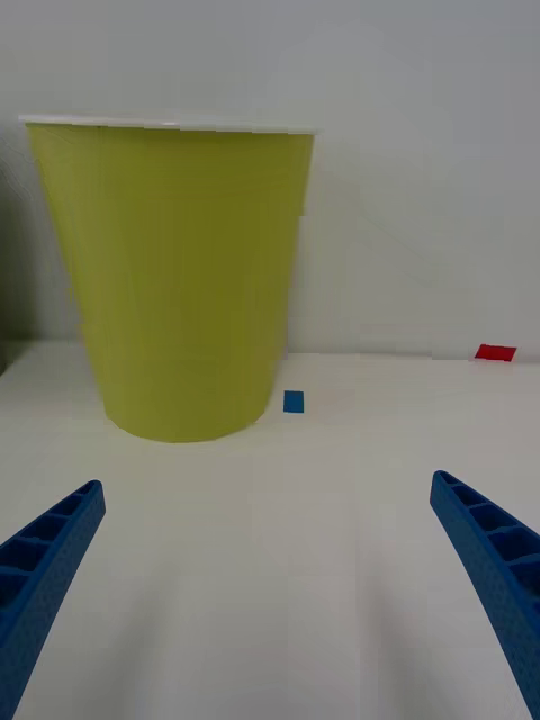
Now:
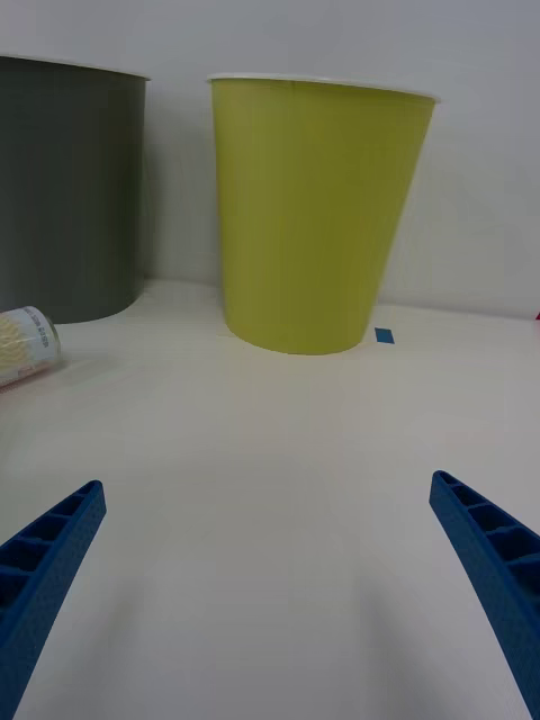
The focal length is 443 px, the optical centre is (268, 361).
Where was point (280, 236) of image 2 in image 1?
[132, 313]
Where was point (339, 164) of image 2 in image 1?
[185, 225]
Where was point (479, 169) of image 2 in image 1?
[392, 198]
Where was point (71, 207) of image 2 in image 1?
out of view
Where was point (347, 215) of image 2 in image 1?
[209, 283]
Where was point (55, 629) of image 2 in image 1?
out of view
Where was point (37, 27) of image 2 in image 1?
out of view
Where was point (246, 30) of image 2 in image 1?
[98, 50]
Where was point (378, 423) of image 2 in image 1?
[260, 548]
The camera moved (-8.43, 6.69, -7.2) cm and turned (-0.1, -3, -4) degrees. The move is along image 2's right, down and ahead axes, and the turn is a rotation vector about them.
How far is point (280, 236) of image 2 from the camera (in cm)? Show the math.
Same point in image 1: (132, 313)
Lens distortion: small
Corrected for the turn = (132, 313) rotated by (0.1, 3, 4) degrees = (161, 304)
Shift in x = 161 - 280 = -119 px
Pixels from centre = 161 - 268 = -107 px
Depth = (focal length · move right - pixels from centre · move ahead) / shift = (443 · (-8.43) - (-107) · (-7.2)) / (-119) = (-3734.49 - 770.4) / (-119) = -4504.89 / (-119) = 37.9 cm
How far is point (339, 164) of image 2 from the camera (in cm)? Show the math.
Same point in image 1: (185, 225)
Lens distortion: small
Corrected for the turn = (185, 225) rotated by (0.1, 3, 4) degrees = (218, 221)
Shift in x = 218 - 339 = -121 px
Pixels from centre = 218 - 268 = -50 px
Depth = (focal length · move right - pixels from centre · move ahead) / shift = (443 · (-8.43) - (-50) · (-7.2)) / (-121) = (-3734.49 - 360) / (-121) = -4094.49 / (-121) = 33.8 cm
